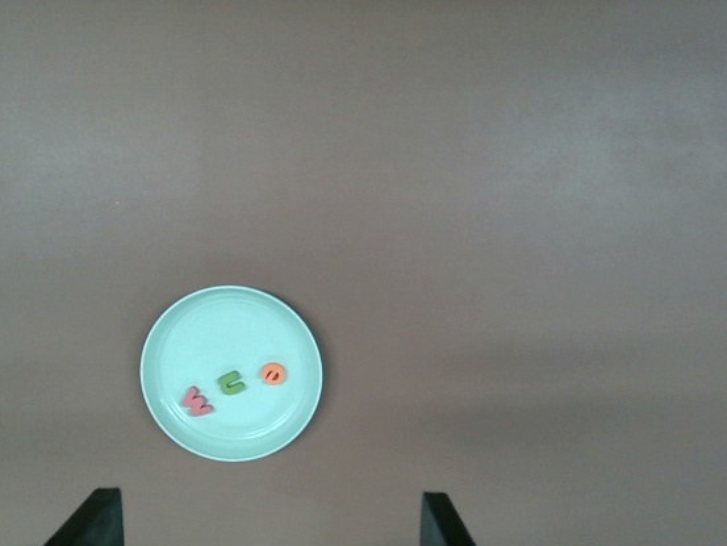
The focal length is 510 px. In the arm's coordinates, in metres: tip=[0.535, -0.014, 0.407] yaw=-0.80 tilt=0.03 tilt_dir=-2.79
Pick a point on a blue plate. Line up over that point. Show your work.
Blue plate: pixel (232, 358)
Where the gripper would land: (299, 323)
Offset right in the picture ~ -0.077 m
Offset up in the picture ~ -0.042 m
Picture right, in the arm's axes = (cos(yaw), sin(yaw)) = (cos(-0.80), sin(-0.80)) = (0.697, -0.717)
Picture up, in the arm's axes = (-sin(yaw), cos(yaw)) = (0.717, 0.697)
Move = offset right * picture right + offset up * picture up = -0.077 * (0.697, -0.717) + (-0.042) * (0.717, 0.697) = (-0.084, 0.026) m
Target = tip + move = (0.535, -0.014) + (-0.084, 0.026) = (0.451, 0.012) m
Distance to move = sqrt((-0.084)**2 + 0.026**2) = 0.088 m
Lined up already (within 0.02 m)? 0.088 >= 0.02, so no
